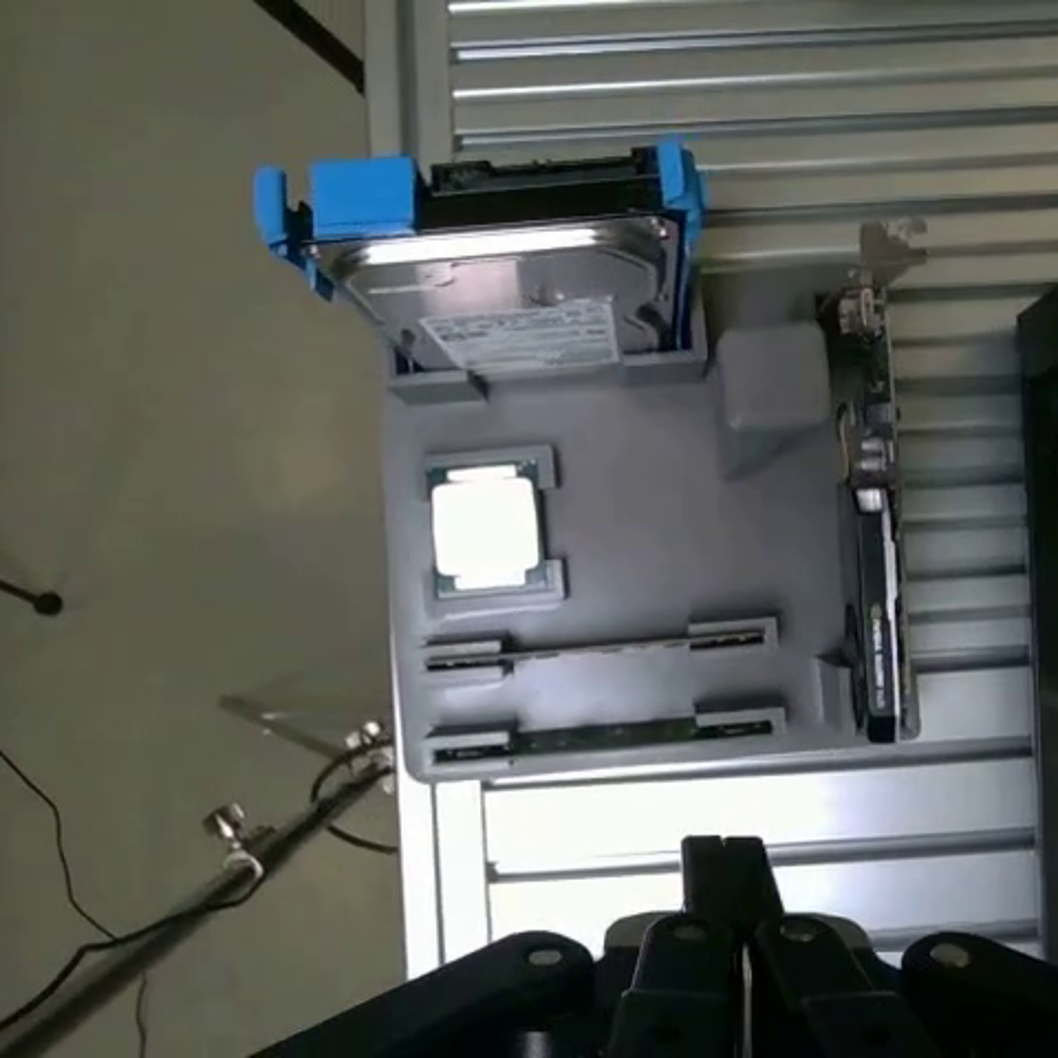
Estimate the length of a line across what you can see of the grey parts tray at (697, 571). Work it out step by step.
Physical size: about 15.9 cm
Opposite edges: (603, 384), (632, 762)
Apparent size = sqrt((632 - 603)^2 + (762 - 384)^2) = 379 px
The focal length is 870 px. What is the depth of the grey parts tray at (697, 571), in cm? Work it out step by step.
Depth = focal length * physical size / apparent size = 870 * 15.9 / 379 = 36.5 cm
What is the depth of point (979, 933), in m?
0.368
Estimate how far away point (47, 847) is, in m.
1.214
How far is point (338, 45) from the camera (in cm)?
75.2
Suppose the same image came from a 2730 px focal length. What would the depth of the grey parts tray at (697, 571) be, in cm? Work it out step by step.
Depth = focal length * physical size / apparent size = 2730 * 15.9 / 379 = 114.5 cm
